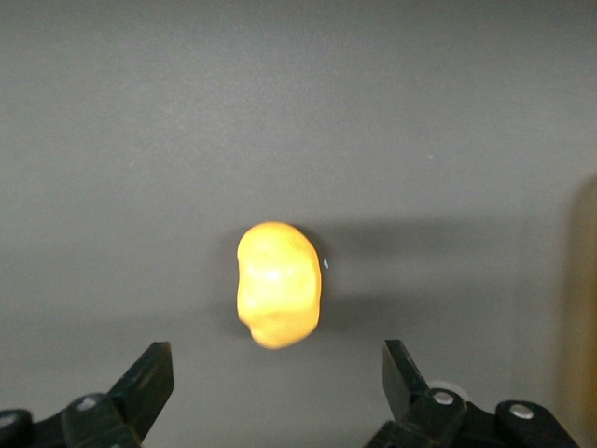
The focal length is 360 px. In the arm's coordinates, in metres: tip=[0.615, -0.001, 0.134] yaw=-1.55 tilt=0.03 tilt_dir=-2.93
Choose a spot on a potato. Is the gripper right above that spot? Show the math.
Potato: pixel (278, 297)
Going straight down, the gripper lands at: (286, 301)
Offset right in the picture ≈ -0.005 m
Offset up in the picture ≈ 0.003 m
Picture right, in the arm's axes = (cos(yaw), sin(yaw)) = (cos(-1.55), sin(-1.55)) = (0.021, -1.000)
Picture up, in the arm's axes = (-sin(yaw), cos(yaw)) = (1.000, 0.021)
Move = offset right × picture right + offset up × picture up = -0.005 × (0.021, -1.000) + 0.003 × (1.000, 0.021) = (0.003, 0.005) m
Target = tip + move = (0.615, -0.001) + (0.003, 0.005) = (0.618, 0.004) m
Length of the move = √(0.003² + 0.005²) = 0.006 m
Lined up (within 0.02 m)? 0.006 < 0.02, so yes
